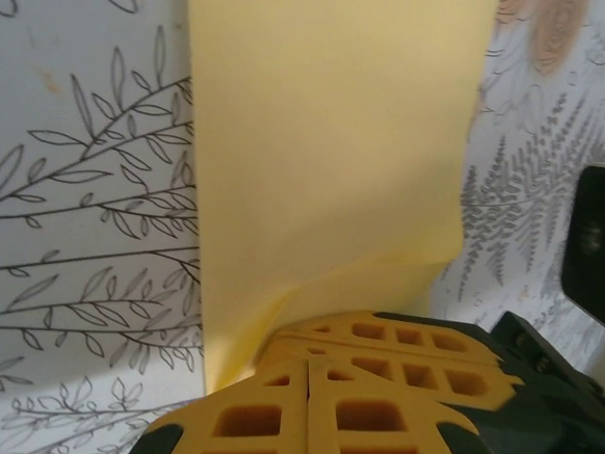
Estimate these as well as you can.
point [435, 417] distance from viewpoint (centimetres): 6
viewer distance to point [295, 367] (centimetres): 8
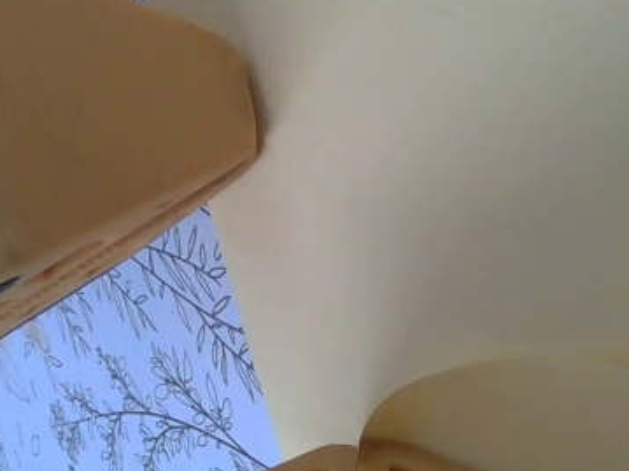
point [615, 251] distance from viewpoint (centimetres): 6
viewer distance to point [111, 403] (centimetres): 16
